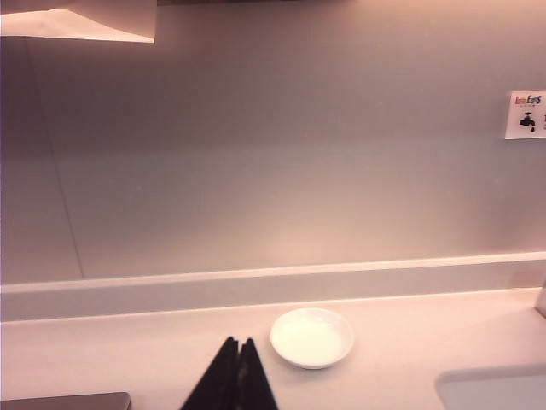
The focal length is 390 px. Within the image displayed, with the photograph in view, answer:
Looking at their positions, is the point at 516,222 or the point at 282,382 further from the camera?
the point at 516,222

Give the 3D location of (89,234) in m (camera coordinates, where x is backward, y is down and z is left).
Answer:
(-0.534, 0.042, 0.259)

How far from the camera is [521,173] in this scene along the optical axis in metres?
0.546

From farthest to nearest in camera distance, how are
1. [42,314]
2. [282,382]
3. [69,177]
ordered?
[42,314], [69,177], [282,382]

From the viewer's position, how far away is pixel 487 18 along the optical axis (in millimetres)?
465

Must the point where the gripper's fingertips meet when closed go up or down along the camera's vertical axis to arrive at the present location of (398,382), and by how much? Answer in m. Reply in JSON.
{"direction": "down", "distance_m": 0.163}

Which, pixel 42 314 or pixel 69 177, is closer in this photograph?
pixel 69 177

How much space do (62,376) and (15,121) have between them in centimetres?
30.9

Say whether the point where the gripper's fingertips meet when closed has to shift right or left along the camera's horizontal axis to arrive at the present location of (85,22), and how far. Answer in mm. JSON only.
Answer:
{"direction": "left", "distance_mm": 173}

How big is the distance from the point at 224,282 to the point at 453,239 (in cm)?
34.3

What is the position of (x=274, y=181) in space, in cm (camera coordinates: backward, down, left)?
(-52.5, -3.0, 0.5)

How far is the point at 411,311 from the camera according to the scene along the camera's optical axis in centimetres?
55.4

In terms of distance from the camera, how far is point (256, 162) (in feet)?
1.685

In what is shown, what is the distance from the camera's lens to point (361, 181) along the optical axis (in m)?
0.534

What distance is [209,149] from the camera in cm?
50.2

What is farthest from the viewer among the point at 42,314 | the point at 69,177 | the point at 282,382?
the point at 42,314

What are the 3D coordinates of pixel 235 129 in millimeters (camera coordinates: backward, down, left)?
(-495, -95, 55)

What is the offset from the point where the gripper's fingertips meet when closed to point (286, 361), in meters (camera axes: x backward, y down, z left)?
(-0.373, 0.153, -0.019)

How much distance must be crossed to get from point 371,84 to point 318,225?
0.664 feet

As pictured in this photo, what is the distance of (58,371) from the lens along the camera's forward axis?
46.5 centimetres

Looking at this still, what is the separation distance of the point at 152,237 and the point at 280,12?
13.15 inches

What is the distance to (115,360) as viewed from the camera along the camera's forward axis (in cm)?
48.0

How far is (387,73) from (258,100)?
0.535 ft

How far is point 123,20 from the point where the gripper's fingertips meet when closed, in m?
0.377

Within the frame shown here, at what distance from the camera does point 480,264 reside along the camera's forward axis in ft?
1.892

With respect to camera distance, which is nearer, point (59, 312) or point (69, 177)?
point (69, 177)

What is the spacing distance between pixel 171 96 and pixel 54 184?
0.637 feet
